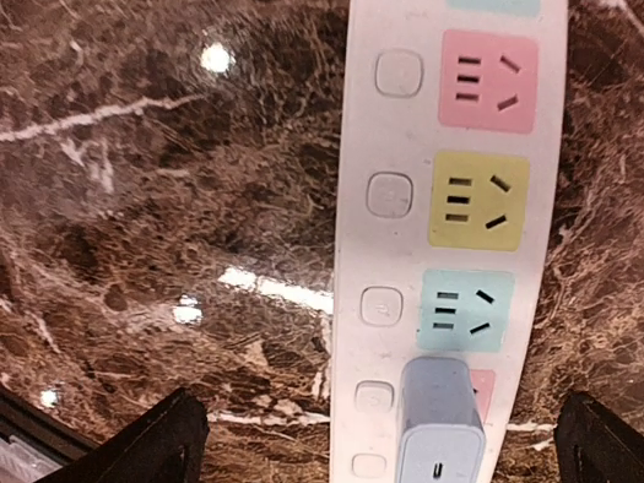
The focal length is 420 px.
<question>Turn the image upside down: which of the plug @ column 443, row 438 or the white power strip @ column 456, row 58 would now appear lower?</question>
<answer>The white power strip</answer>
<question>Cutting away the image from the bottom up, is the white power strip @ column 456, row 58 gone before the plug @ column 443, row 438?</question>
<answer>No</answer>
